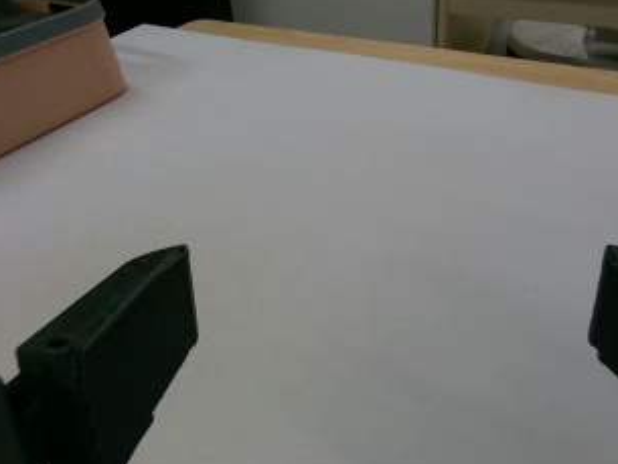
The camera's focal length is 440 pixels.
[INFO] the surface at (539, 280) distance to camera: 22.1 centimetres
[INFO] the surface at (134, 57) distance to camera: 56.8 centimetres
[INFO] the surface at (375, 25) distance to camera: 151.7 centimetres
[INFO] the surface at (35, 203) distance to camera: 35.1 centimetres
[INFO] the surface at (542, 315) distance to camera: 20.6 centimetres
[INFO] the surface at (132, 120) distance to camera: 43.5 centimetres
